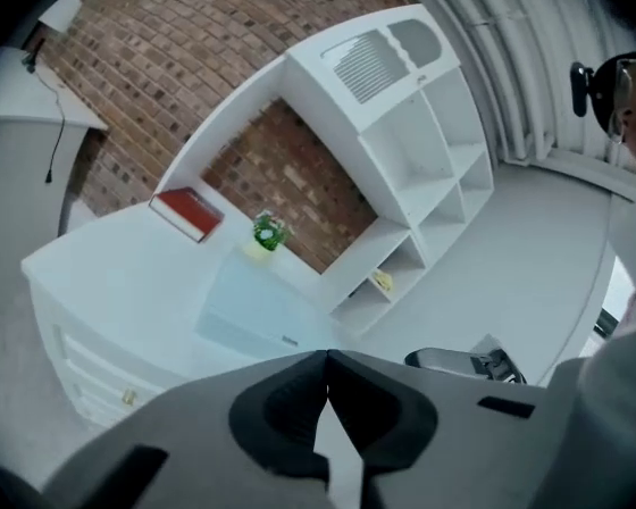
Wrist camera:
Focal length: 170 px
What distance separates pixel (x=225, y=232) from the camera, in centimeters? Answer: 60.1cm
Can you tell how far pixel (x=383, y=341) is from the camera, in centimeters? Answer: 102.1cm
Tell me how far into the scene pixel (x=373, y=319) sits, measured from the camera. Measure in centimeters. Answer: 81.4cm
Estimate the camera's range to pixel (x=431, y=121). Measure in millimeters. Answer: 481mm
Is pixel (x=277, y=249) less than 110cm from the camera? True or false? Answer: True
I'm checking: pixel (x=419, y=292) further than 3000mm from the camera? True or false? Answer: False
